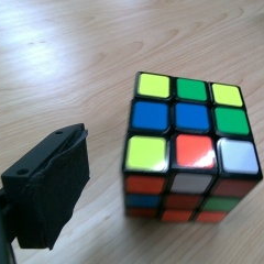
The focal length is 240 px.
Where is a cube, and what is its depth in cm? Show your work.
Location: (189, 143)
Opposite edges: (126, 142), (257, 162)
Span in the image = sqrt((257 - 126)**2 + (162 - 142)**2) = 133 px
True span ~ 5.1 cm
Depth = focal length * true span / span in the image = 240 * 5.1 / 133 = 9.2 cm
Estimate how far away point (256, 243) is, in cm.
13.3
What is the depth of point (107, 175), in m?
0.15
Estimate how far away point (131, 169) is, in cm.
8.3
